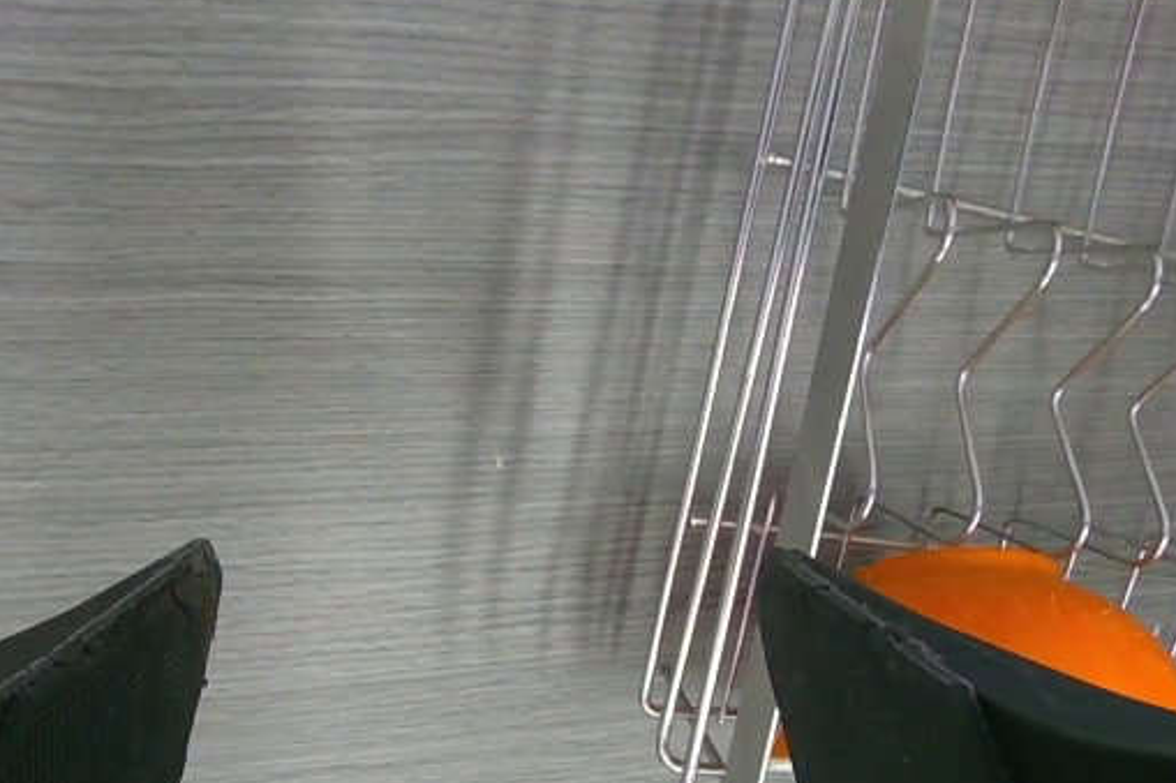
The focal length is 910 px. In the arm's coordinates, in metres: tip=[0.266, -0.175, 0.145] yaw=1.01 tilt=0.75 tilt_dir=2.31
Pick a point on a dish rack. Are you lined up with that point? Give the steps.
Dish rack: at (1006, 172)
Where the gripper would land if lowered vertically: (395, 445)
Error right in the image ≈ 0.207 m
Error up in the image ≈ 0.088 m
Image right, in the arm's axes = (cos(yaw), sin(yaw)) = (cos(1.01), sin(1.01)) = (0.532, 0.847)
Image up, in the arm's axes = (-sin(yaw), cos(yaw)) = (-0.847, 0.532)
Move = error right × image right + error up × image up = 0.207 × (0.532, 0.847) + 0.088 × (-0.847, 0.532) = (0.036, 0.222) m
Target = tip + move = (0.266, -0.175) + (0.036, 0.222) = (0.302, 0.047) m
Distance to move = √(0.036² + 0.222²) = 0.225 m
Lined up (within 0.02 m)? 0.225 ≥ 0.02, so no
